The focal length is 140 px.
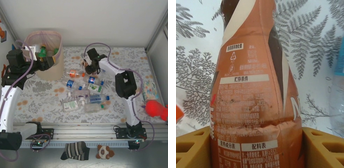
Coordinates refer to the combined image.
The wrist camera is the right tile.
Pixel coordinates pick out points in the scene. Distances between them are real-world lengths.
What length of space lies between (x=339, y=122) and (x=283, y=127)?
0.12 metres

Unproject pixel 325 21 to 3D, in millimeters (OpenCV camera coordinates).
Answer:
(72, -69, 153)

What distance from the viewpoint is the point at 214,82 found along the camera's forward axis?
7.6 centimetres

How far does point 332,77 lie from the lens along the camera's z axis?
156 mm

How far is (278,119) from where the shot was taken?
0.07 meters

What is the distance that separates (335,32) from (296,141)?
13.8 centimetres

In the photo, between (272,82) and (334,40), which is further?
(334,40)

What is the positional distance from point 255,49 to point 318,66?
0.11 meters

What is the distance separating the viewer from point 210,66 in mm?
140

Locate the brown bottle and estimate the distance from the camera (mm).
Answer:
[250, 88], 65 mm

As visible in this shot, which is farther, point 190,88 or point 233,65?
point 190,88

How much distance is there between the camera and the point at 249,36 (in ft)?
0.24

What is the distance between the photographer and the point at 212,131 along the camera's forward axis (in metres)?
0.07

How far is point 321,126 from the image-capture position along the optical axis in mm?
156

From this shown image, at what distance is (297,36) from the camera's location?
15.0 cm

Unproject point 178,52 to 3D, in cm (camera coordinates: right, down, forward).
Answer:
(-8.2, -3.2, 13.6)

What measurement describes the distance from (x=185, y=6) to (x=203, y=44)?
4.1cm
